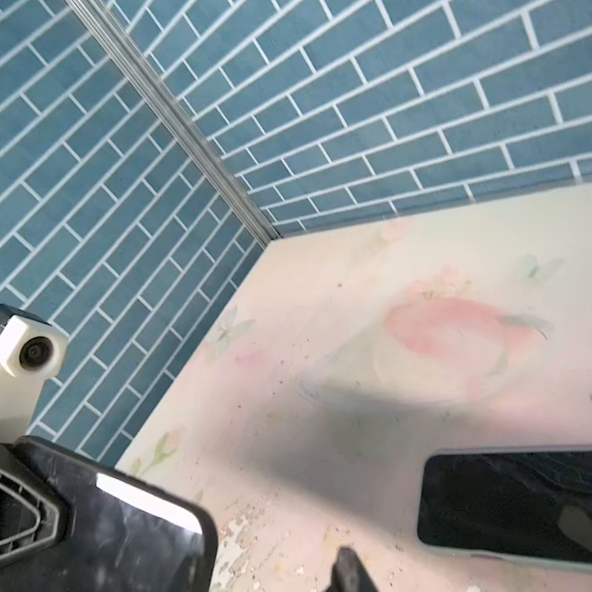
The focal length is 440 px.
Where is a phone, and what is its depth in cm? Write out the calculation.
Location: (545, 506)
Edge pixels: (546, 449), (546, 565)
Span in the image = 565 - 449 = 116 px
Real span ≈ 7.3 cm
Depth = focal length × real span / span in the image = 440 × 7.3 / 116 = 27.7 cm
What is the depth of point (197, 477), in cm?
56.4
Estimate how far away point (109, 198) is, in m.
0.760
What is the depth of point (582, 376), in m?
0.343
